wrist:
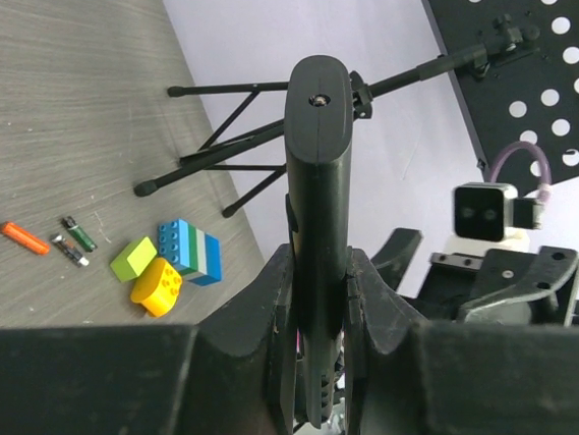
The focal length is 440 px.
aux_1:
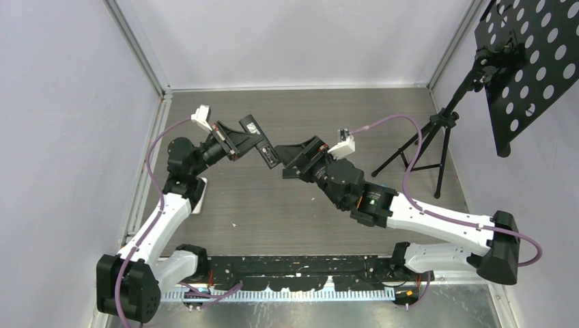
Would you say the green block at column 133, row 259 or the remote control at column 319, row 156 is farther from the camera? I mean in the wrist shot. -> the green block
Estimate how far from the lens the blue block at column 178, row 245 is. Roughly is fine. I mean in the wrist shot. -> 56 centimeters
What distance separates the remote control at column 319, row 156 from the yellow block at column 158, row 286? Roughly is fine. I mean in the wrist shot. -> 46 centimeters
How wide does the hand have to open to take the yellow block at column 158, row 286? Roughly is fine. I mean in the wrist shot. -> 5 centimeters
